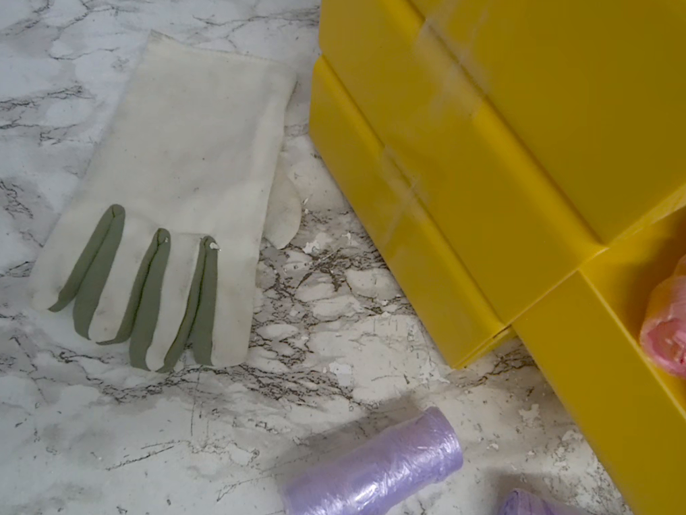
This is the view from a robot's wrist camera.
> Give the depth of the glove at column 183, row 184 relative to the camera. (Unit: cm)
Depth: 32.9 centimetres.
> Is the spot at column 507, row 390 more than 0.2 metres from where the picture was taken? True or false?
True.
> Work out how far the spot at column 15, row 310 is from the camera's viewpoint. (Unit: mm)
Its depth is about 275 millimetres.
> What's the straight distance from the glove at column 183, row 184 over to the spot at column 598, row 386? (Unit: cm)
That's roughly 27.9 centimetres.
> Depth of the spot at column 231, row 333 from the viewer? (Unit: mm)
Approximately 284 millimetres.
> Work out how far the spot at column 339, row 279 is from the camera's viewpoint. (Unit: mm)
I'd say 321 millimetres.
